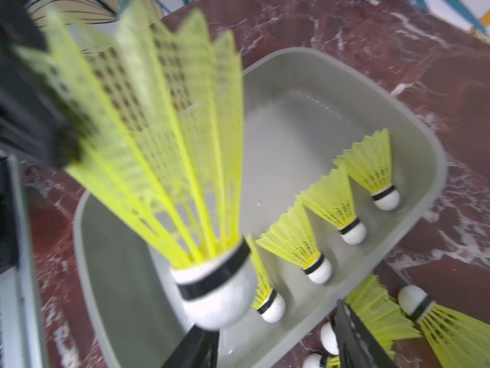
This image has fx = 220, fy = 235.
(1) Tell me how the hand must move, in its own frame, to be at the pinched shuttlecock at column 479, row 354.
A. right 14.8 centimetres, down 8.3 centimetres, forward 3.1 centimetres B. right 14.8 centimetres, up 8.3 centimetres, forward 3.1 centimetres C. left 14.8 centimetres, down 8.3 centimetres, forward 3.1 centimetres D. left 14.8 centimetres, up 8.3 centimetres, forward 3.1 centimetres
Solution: A
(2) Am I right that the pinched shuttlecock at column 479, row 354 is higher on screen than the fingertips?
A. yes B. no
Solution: B
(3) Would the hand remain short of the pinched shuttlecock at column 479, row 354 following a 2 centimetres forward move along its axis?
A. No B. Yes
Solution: B
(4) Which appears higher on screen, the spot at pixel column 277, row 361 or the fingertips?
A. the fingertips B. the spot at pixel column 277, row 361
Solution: A
